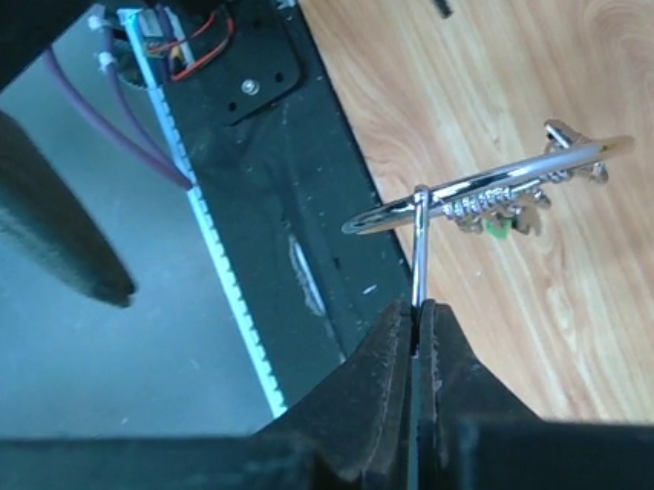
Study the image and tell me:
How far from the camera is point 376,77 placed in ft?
1.339

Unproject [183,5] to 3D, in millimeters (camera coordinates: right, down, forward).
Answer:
(-88, -149, 420)

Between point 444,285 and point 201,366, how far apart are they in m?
0.191

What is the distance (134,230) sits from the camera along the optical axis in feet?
1.648

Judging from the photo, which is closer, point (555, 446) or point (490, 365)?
point (555, 446)

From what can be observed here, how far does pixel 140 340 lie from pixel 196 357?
5.1 cm

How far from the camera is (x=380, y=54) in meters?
0.406

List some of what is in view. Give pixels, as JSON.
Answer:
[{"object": "keyring", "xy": [539, 166]}]

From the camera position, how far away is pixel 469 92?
380mm

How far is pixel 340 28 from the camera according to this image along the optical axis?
1.371 ft

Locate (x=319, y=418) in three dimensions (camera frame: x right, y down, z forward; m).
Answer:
(-0.001, 0.021, 0.081)

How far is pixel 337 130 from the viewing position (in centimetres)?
42.0

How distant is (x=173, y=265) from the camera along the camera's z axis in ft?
1.599

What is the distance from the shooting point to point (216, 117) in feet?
1.500

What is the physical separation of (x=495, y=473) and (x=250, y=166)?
427mm

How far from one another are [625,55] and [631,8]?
0.025 metres

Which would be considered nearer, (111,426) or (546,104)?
(546,104)

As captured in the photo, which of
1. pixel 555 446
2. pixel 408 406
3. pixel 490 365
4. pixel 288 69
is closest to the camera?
pixel 555 446
